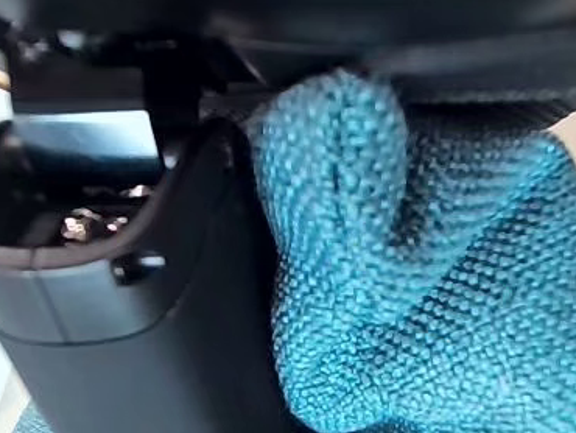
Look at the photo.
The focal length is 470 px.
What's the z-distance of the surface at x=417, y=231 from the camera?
5.5 cm.
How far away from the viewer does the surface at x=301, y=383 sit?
6.1 cm.
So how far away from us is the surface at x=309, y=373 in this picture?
6.0 cm.
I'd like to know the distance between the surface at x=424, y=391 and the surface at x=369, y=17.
4.4 cm.
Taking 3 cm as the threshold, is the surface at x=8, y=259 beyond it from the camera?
Yes.
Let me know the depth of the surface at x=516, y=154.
5.6 cm.
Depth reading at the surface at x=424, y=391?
5.6 cm.
